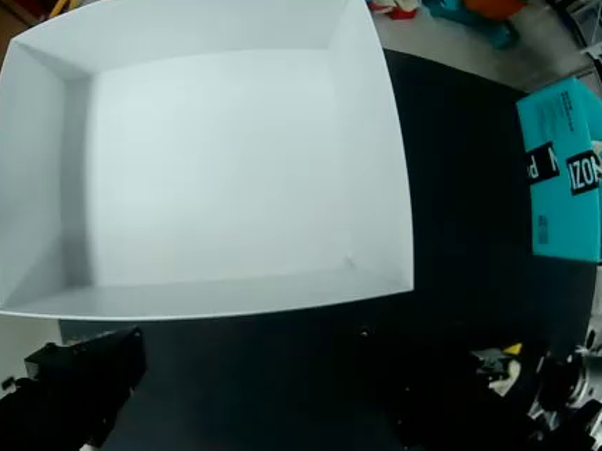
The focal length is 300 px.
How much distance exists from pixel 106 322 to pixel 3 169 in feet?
0.75

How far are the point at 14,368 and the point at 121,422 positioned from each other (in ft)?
2.97

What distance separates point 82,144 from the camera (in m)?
0.30

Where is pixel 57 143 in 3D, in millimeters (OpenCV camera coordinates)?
(-310, -112, 280)

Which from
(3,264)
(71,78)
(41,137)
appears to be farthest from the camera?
(71,78)

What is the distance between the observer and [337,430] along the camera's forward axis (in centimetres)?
36.4

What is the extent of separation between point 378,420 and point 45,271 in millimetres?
504

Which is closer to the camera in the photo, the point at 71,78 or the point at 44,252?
the point at 44,252

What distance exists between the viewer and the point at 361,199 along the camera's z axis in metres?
0.32

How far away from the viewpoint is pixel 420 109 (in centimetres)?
38.6

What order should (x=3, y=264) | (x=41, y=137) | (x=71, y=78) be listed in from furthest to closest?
(x=71, y=78), (x=41, y=137), (x=3, y=264)

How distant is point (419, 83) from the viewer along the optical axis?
1.271ft

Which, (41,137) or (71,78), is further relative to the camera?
(71,78)

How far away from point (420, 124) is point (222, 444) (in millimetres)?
536

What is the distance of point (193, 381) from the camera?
32.7cm

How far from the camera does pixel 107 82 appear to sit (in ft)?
0.99

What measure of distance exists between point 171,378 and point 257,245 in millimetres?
208

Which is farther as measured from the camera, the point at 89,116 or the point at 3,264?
the point at 89,116

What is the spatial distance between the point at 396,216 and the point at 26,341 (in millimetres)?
1168

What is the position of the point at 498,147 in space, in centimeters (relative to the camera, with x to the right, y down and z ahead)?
(34.4, -13.0, 41.6)

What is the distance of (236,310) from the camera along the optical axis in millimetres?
205

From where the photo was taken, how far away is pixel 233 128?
1.100 ft

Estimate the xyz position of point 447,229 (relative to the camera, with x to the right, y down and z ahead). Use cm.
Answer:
(21.2, 0.4, 39.1)
